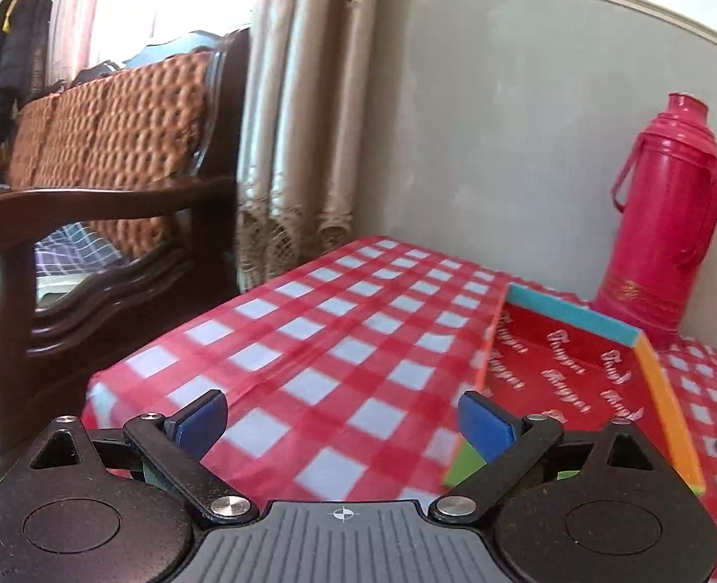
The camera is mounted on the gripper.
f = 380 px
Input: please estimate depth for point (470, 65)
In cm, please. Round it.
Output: ~56 centimeters
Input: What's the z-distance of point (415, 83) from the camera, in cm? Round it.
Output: ~61 centimeters
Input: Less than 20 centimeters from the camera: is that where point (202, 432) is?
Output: yes
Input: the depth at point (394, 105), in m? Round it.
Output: ~0.64 meters
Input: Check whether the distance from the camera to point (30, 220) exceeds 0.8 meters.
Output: no
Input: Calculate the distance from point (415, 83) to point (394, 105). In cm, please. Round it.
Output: ~6 centimeters
